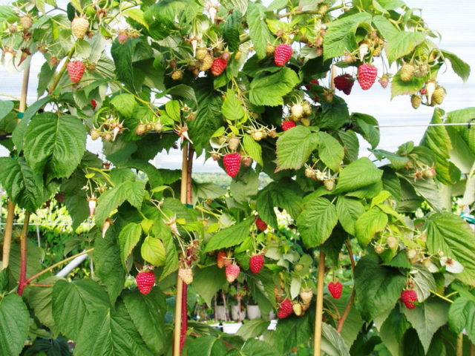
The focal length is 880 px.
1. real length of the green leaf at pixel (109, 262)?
approx. 9.3 cm
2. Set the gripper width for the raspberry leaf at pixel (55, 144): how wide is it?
approx. 7.5 cm
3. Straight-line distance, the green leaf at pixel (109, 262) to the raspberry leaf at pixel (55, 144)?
approx. 16.2 cm
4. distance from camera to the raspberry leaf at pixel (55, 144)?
approx. 108.3 cm
